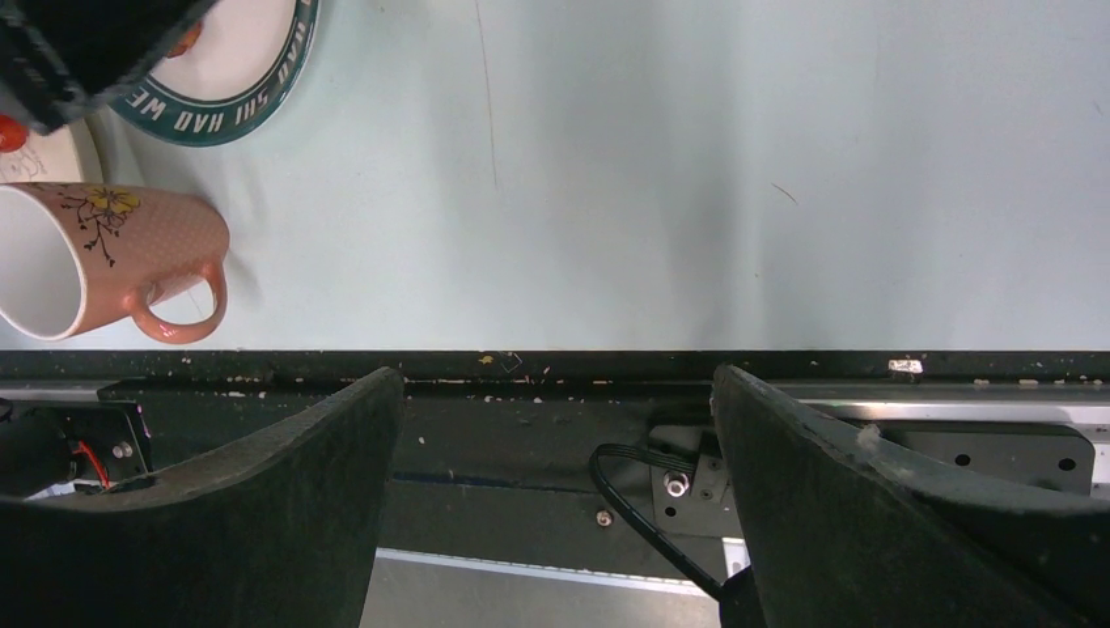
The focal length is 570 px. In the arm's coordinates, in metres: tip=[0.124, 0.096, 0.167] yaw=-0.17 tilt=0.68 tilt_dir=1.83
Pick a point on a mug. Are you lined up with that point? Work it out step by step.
Mug: at (109, 247)
Going straight down, the gripper lands at: (657, 270)
Offset right in the image ≈ -0.268 m
Offset up in the image ≈ 0.012 m
Image right, in the arm's axes = (cos(yaw), sin(yaw)) = (cos(-0.17), sin(-0.17)) = (0.986, -0.169)
Image up, in the arm's axes = (-sin(yaw), cos(yaw)) = (0.169, 0.986)
Move = offset right * image right + offset up * image up = -0.268 * (0.986, -0.169) + 0.012 * (0.169, 0.986) = (-0.262, 0.057) m
New position = tip + move = (0.124, 0.096) + (-0.262, 0.057) = (-0.138, 0.153) m
Distance to move = sqrt((-0.262)^2 + 0.057^2) = 0.268 m
Lined up (within 0.02 m)? 0.268 >= 0.02, so no
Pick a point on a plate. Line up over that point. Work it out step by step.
Plate: at (214, 90)
Going straight down, the gripper lands at: (657, 270)
Offset right in the image ≈ -0.267 m
Offset up in the image ≈ 0.095 m
Image right, in the arm's axes = (cos(yaw), sin(yaw)) = (cos(-0.17), sin(-0.17)) = (0.986, -0.169)
Image up, in the arm's axes = (-sin(yaw), cos(yaw)) = (0.169, 0.986)
Move = offset right * image right + offset up * image up = -0.267 * (0.986, -0.169) + 0.095 * (0.169, 0.986) = (-0.247, 0.139) m
New position = tip + move = (0.124, 0.096) + (-0.247, 0.139) = (-0.123, 0.235) m
Distance to move = sqrt((-0.247)^2 + 0.139^2) = 0.283 m
Lined up before the move (within 0.02 m)? 0.283 >= 0.02, so no
